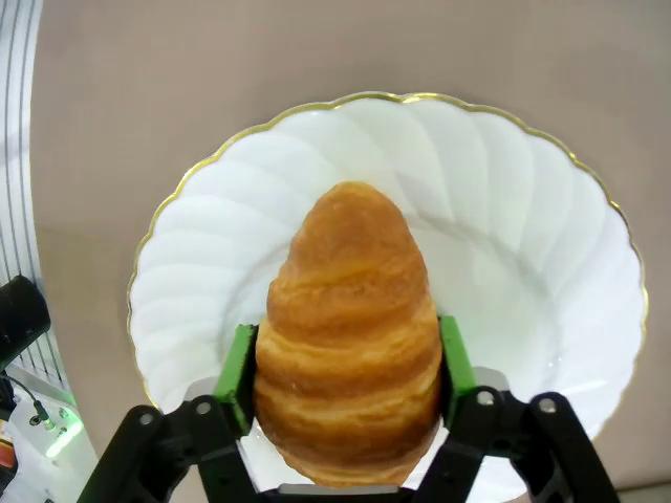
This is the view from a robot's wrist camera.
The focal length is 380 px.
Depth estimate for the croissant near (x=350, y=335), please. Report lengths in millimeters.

100

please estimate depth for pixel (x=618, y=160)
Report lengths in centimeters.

10.6

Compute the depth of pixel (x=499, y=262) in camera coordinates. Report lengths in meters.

0.118

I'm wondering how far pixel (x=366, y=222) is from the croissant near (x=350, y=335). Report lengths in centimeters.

3.0

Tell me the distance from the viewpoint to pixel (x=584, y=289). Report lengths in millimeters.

116

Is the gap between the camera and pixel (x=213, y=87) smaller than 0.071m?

No

